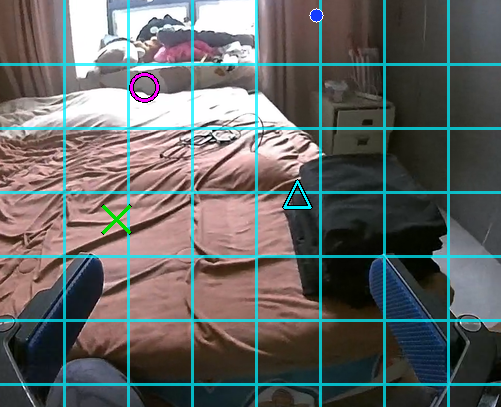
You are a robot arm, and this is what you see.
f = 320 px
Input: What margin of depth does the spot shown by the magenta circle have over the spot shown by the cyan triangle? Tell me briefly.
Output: The gap is 87.2 centimeters.
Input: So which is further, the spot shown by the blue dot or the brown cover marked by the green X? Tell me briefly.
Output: That's the spot shown by the blue dot.
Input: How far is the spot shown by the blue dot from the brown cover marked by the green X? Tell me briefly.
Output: Roughly 144.2 centimeters in a straight line.
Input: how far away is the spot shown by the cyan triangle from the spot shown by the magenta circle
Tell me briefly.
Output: Around 121.4 centimeters.
